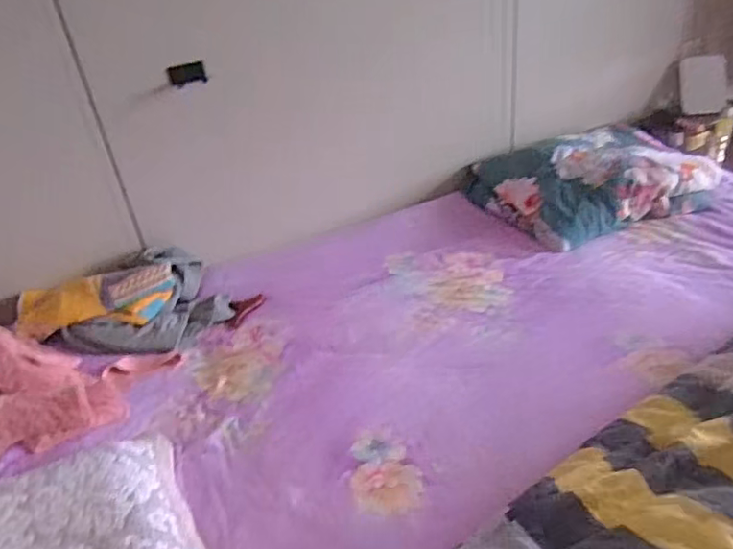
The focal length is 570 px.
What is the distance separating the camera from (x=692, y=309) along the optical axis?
1249 millimetres

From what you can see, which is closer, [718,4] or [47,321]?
[47,321]

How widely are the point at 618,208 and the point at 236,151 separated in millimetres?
1028

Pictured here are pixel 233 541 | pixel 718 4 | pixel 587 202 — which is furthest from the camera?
pixel 718 4

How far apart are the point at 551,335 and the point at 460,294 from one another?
0.25m

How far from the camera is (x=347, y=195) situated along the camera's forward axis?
1.75 metres

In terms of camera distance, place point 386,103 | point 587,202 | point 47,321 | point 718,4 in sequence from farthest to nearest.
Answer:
point 718,4, point 386,103, point 587,202, point 47,321

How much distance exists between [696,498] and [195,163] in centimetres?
128.0

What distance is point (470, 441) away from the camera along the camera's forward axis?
101.6 centimetres

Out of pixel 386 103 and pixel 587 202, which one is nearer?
pixel 587 202

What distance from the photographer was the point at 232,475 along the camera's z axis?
1.01 m

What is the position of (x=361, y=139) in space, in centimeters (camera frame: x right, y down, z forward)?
(-1.6, -40.5, 172.0)

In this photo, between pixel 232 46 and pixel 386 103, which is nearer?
pixel 232 46

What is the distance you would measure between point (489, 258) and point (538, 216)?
0.632 ft

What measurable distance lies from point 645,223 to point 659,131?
23.86 inches

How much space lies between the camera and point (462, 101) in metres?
1.78

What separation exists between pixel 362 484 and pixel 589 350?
542mm

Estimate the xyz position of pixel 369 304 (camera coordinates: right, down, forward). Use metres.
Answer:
(0.008, 0.074, 1.399)

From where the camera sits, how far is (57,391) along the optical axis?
1.20m

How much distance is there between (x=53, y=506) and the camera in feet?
2.87

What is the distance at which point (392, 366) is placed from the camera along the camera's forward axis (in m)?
1.21

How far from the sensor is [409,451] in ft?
3.33

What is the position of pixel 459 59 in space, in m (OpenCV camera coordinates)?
(0.279, -0.648, 1.724)
